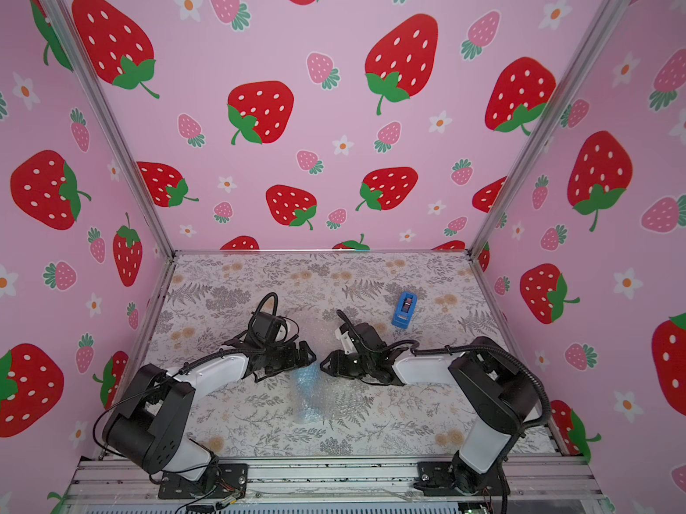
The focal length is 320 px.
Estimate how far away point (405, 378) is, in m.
0.675
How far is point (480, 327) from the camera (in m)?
1.028
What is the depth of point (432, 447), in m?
0.805
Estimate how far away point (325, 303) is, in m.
1.088
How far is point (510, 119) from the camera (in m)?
0.900
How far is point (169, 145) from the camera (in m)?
0.946
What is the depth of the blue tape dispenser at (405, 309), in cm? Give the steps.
Edge pixels: (399, 327), (411, 291)
Physical span ≈ 12.8 cm
Span in pixels = sqrt((411 - 399)^2 + (327 - 291)^2) = 38 px
Distance from the camera = focal length * physical span / span in pixels = 320 * 12.8 / 38 = 107.8 cm
